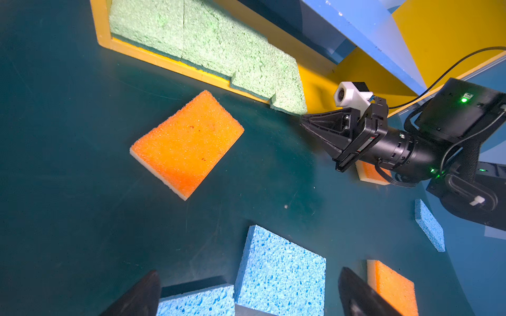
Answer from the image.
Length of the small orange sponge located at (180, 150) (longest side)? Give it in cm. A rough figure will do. 11cm
